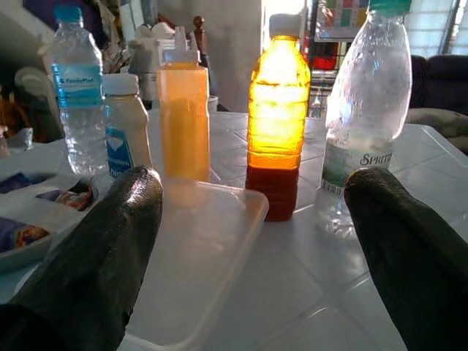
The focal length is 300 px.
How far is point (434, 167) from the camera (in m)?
0.462
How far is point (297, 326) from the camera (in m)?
0.197
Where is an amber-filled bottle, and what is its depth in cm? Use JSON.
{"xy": [276, 118], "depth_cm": 29.4}
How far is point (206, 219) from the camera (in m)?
0.317
